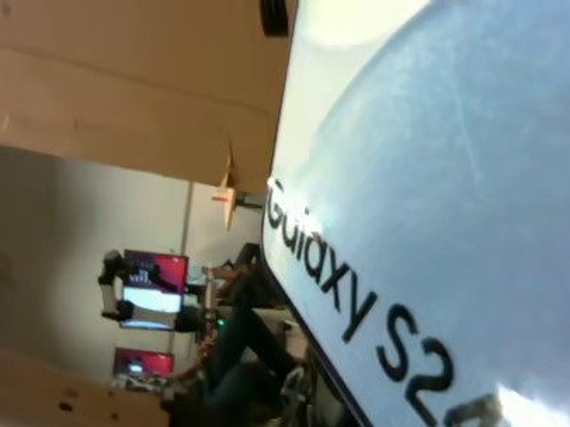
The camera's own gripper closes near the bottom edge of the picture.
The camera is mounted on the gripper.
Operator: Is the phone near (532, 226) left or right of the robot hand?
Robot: Right, I think.
